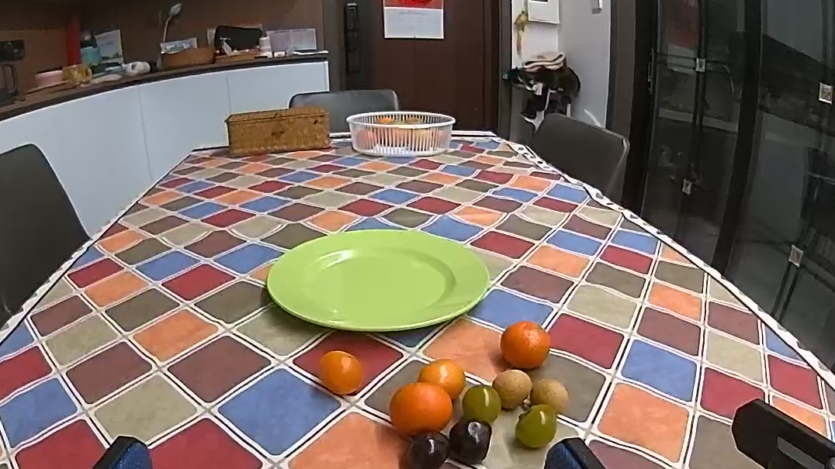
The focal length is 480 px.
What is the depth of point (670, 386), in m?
0.33
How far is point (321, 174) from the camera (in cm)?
91.0
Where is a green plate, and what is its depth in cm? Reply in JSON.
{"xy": [355, 281], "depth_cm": 49.4}
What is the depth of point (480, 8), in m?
2.22
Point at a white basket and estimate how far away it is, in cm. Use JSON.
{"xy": [377, 134], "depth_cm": 103.1}
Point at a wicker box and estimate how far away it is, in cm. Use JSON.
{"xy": [282, 130], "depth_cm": 110.8}
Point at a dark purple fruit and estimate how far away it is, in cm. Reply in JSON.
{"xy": [429, 449], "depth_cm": 26.8}
